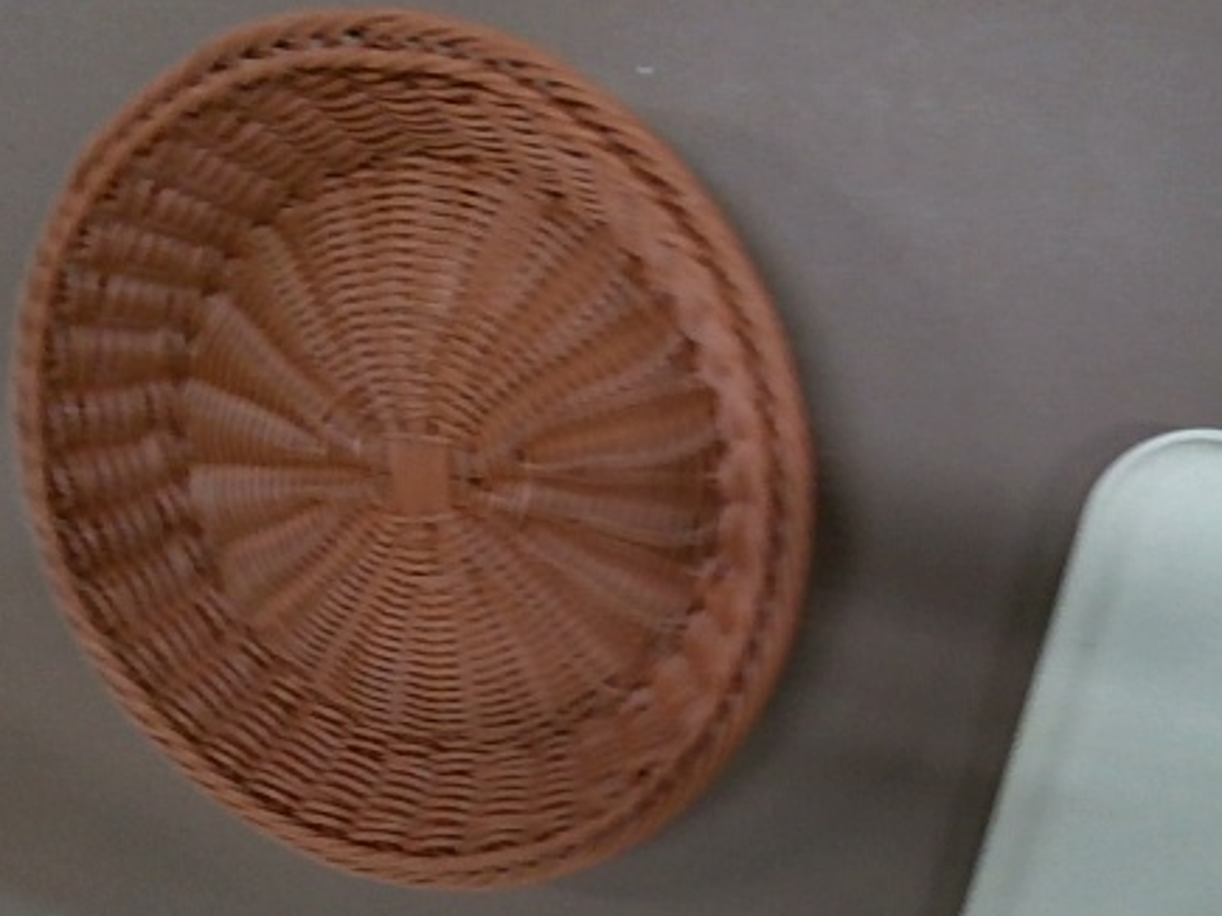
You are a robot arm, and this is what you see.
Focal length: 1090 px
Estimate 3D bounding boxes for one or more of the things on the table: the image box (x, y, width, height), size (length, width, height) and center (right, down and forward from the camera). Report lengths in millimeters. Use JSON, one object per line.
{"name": "brown wicker basket", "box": [17, 11, 795, 877], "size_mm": [281, 280, 60], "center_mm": [-68, 9, 398]}

